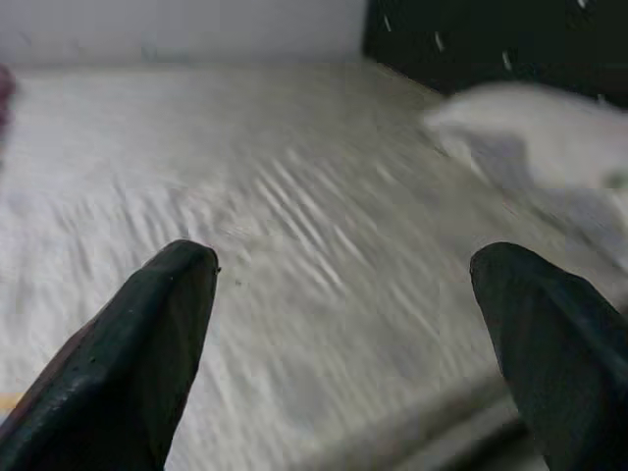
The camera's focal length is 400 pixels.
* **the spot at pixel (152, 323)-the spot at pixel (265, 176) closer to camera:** the spot at pixel (152, 323)
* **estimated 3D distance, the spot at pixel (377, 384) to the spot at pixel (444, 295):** 192 mm
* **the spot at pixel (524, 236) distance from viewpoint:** 745 mm
